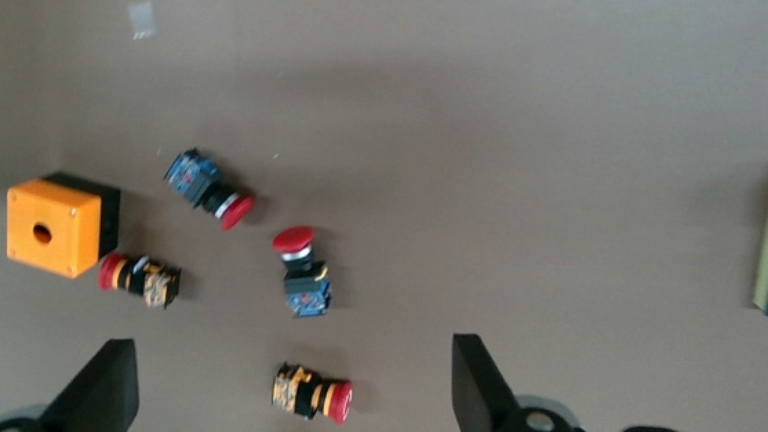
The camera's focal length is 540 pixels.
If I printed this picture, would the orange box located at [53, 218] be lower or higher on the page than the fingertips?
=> Higher.
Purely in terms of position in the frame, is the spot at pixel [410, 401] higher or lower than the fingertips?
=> Lower.
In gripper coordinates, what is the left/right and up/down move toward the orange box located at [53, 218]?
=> Left by 24.9cm; down by 3.5cm.
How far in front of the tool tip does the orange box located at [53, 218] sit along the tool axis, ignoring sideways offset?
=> 32.8cm.
